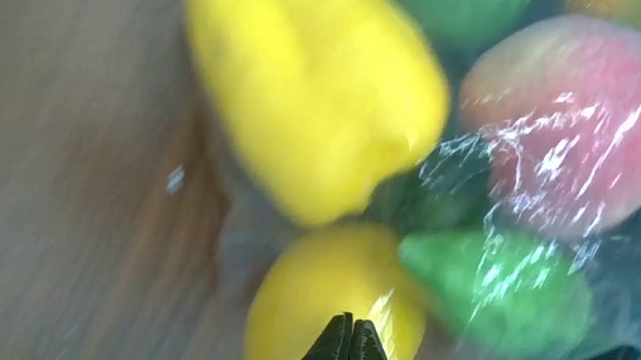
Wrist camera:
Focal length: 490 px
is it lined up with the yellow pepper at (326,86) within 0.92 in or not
No.
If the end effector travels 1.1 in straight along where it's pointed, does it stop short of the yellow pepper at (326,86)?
Yes.
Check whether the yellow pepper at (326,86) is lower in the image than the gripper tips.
No.
